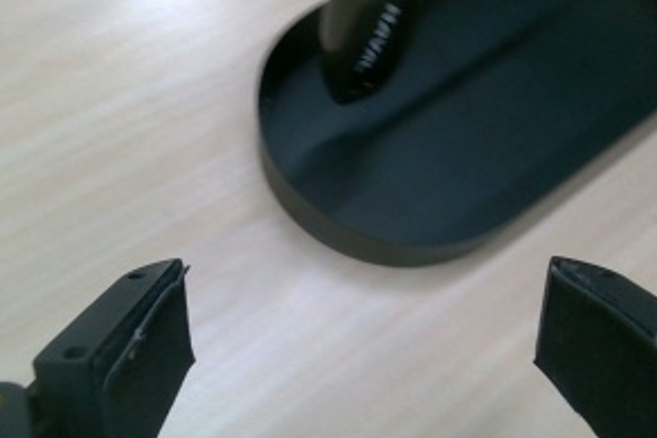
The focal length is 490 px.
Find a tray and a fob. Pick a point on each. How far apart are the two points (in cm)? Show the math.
Tray: at (471, 144), depth ~ 27.0 cm
Fob: at (363, 43), depth ~ 19.8 cm
Difference in the image plane ~ 7.1 cm
Depth difference = 27.0 - 19.8 = 7.2 cm
Distance = sqrt(difference in the image plane**2 + depth difference**2) = sqrt(7.1**2 + 7.2**2) = 10.1 cm
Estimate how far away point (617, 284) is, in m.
0.085
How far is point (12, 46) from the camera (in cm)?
26.9
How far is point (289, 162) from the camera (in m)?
0.255
